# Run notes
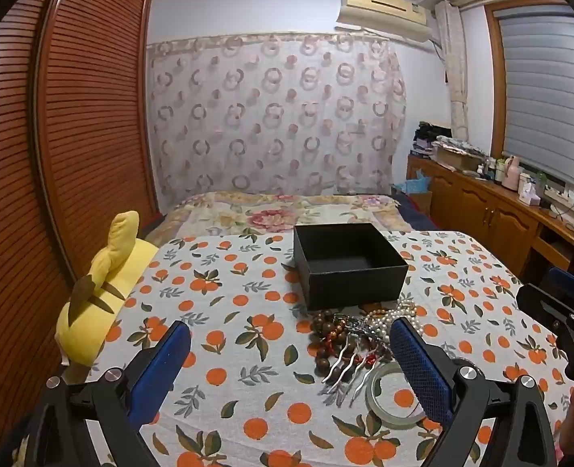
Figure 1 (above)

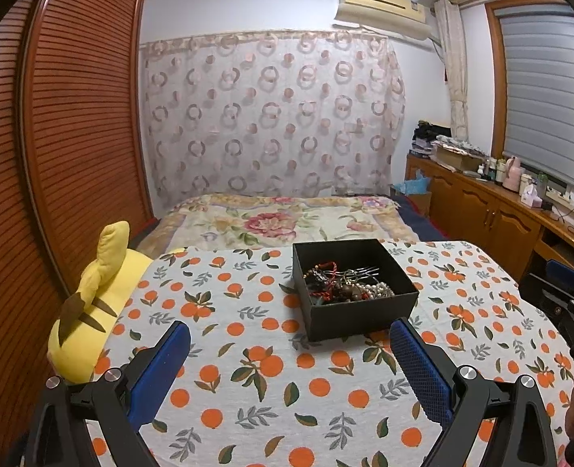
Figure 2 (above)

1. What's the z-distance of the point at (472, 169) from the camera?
Approximately 143.6 cm
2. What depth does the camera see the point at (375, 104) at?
Approximately 188.0 cm
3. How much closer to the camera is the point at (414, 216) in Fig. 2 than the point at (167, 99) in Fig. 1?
50.9 cm
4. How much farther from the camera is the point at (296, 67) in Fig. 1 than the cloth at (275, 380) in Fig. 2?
156.6 cm
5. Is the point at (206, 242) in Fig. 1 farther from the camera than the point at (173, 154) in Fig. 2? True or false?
False
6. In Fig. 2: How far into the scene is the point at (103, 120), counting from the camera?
Approximately 72.4 cm
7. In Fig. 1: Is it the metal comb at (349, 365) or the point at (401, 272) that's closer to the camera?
The metal comb at (349, 365)
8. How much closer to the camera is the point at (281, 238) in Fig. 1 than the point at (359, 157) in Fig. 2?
163.8 cm
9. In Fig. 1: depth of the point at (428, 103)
Approximately 190.0 cm
